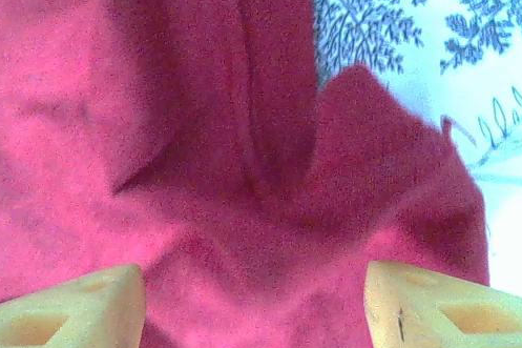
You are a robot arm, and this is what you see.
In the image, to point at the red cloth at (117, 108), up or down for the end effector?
Up from the camera's view.

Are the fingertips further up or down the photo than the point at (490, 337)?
The fingertips are further up in the photo.

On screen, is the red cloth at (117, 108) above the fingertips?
Yes.

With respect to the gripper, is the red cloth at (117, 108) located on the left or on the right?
Left!

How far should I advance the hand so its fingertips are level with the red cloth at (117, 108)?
Roughly 44 mm.

